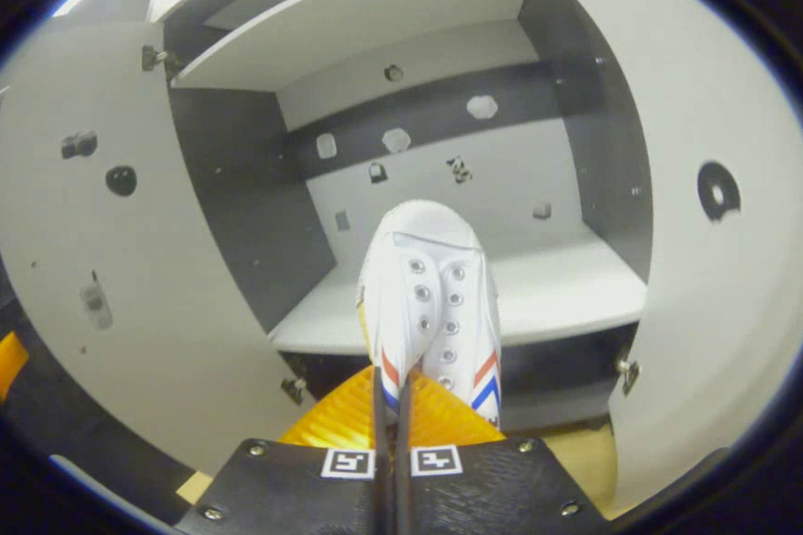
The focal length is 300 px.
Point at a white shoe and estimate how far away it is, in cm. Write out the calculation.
Pixel: (424, 286)
Edge pixels: (363, 313), (496, 313)
Span in pixels = 496 - 363 = 133 px
True span ≈ 6.7 cm
Depth = focal length · true span / span in pixels = 300 · 6.7 / 133 = 15.1 cm
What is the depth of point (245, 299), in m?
0.39
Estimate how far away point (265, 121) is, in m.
0.47
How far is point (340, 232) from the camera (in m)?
0.56
